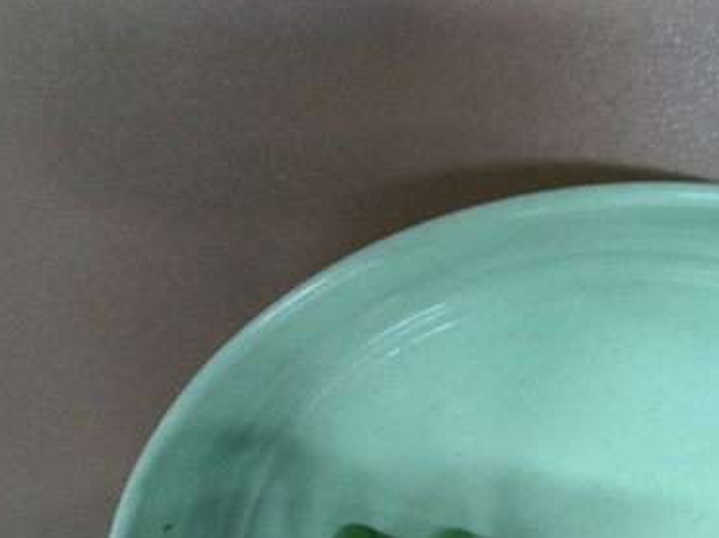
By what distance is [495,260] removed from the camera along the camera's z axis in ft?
0.41

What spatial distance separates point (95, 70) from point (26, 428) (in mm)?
76

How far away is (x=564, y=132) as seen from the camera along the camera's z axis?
0.425ft

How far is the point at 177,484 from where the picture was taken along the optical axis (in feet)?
0.46

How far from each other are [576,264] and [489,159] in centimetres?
2.4

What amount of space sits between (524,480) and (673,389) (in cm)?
3.4

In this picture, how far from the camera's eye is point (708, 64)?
122 millimetres

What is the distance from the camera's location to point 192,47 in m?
0.14

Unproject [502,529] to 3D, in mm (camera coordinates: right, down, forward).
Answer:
(29, 53, 146)

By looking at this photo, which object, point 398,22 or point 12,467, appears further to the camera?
point 12,467

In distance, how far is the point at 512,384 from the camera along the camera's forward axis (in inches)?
5.43

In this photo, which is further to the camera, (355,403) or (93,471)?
(93,471)

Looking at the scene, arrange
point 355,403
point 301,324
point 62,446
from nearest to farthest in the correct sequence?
point 301,324, point 355,403, point 62,446

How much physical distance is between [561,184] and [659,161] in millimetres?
17

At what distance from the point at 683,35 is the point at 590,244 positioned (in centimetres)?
3.8

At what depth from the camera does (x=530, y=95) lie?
0.425 ft

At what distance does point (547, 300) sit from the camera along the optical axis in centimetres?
13.2

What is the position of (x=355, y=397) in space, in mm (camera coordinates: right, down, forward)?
(-1, 25, 144)

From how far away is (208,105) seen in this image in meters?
0.14

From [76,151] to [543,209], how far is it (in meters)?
0.09

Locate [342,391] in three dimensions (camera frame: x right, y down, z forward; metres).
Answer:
(-0.003, 0.024, 0.143)

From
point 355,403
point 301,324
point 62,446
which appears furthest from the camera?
point 62,446
